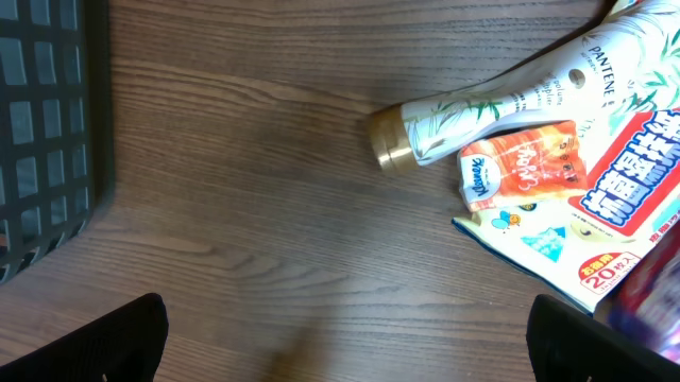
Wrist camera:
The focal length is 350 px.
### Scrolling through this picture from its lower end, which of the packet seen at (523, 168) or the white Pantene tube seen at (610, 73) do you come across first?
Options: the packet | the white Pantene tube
the packet

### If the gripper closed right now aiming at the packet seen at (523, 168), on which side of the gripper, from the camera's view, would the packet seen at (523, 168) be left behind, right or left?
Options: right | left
right

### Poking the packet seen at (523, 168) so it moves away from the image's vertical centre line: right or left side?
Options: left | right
left

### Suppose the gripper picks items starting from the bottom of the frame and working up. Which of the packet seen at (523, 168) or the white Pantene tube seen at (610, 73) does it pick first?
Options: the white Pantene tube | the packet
the packet

